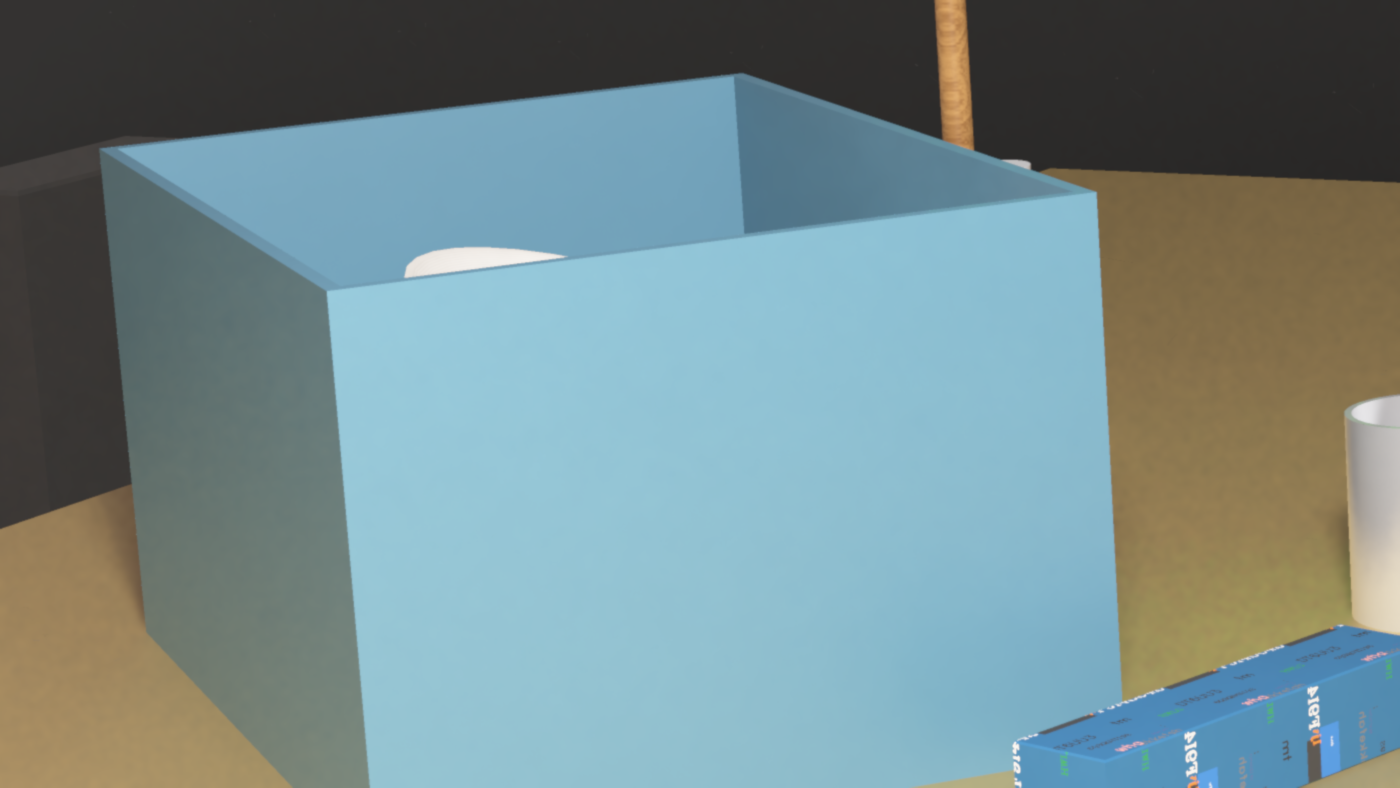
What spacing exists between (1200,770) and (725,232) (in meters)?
0.511

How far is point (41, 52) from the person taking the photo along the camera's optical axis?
21.831 feet

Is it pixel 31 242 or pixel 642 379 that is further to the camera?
pixel 31 242

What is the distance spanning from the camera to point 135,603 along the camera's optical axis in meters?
2.105

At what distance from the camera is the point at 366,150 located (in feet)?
6.691

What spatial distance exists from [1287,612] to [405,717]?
45.6 centimetres

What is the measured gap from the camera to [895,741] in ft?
5.708

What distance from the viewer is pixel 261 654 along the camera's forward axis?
1824mm

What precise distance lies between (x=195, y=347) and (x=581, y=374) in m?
0.254

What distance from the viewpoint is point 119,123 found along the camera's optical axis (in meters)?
6.559

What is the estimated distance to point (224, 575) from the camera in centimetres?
187.2

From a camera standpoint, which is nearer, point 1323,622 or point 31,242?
point 1323,622

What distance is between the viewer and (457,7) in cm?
600.8

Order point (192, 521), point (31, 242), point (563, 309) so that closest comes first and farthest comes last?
point (563, 309)
point (192, 521)
point (31, 242)

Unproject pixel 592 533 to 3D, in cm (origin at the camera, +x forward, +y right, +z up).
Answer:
(168.5, -4.0, -5.1)

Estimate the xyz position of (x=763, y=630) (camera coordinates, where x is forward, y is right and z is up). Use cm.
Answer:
(171.4, 2.4, -8.9)

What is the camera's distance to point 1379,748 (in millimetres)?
1741

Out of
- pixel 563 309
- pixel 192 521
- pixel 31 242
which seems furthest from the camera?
pixel 31 242

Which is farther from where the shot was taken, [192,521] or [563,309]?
[192,521]

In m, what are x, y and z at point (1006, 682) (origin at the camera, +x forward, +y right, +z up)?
(1.751, 0.117, -0.110)

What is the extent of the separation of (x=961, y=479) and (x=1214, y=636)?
0.782 ft

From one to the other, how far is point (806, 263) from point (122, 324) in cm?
43.2

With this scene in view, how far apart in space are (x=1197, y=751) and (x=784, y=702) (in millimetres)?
160
